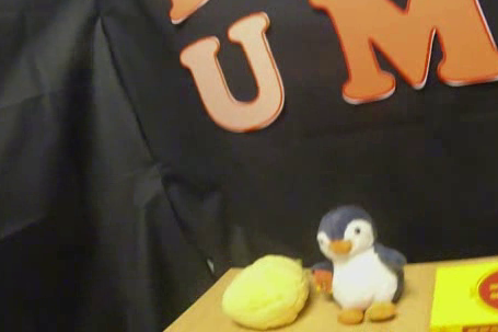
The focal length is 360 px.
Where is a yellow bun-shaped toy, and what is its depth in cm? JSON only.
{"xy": [266, 294], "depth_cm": 62.4}
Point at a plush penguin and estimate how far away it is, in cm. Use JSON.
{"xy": [359, 274], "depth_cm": 58.4}
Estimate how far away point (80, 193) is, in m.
1.02
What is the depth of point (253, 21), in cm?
79.1
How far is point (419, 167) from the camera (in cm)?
73.1
